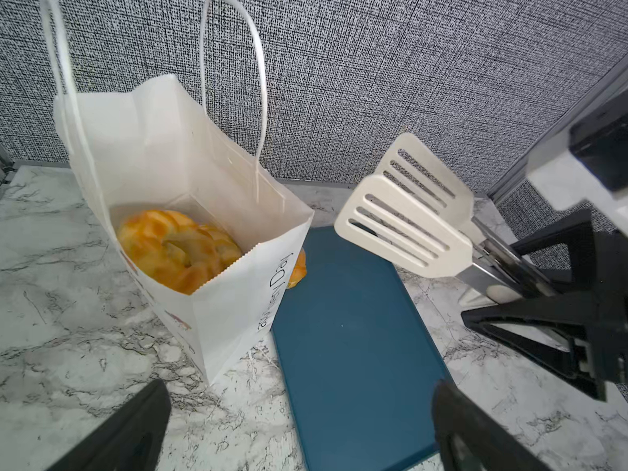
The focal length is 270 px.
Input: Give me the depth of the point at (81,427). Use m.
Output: I'd estimate 0.29 m.
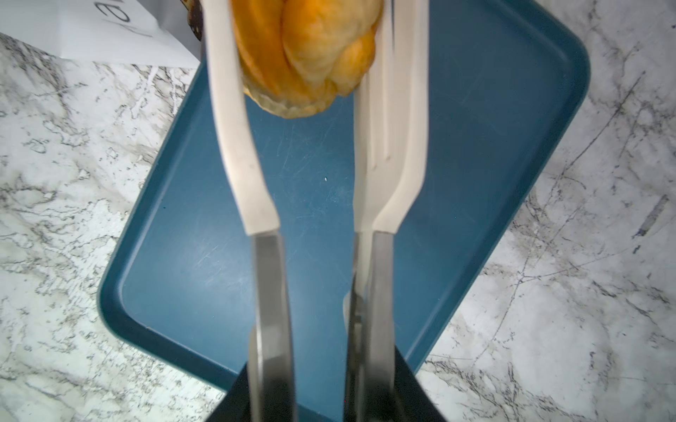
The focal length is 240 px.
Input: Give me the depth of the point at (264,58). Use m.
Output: I'd estimate 0.07 m.
